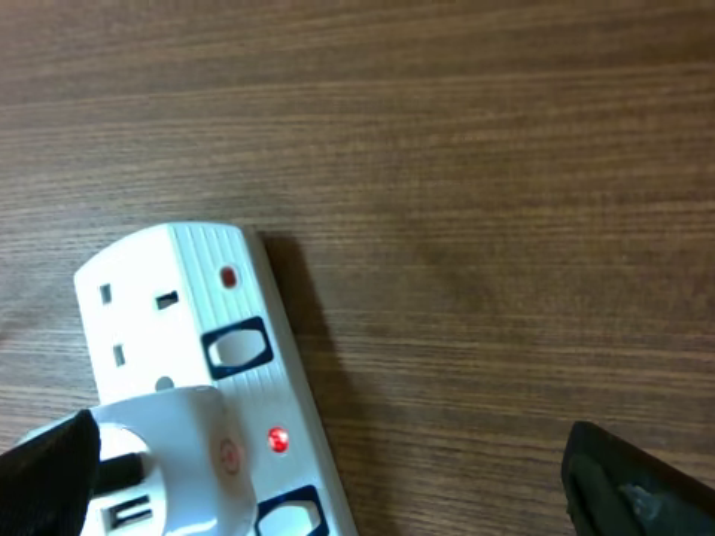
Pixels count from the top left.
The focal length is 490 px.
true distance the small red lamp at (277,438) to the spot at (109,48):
191 millimetres.
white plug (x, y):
(158,469)
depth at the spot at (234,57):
198 millimetres.
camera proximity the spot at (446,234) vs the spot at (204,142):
The spot at (446,234).
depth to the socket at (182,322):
155 millimetres.
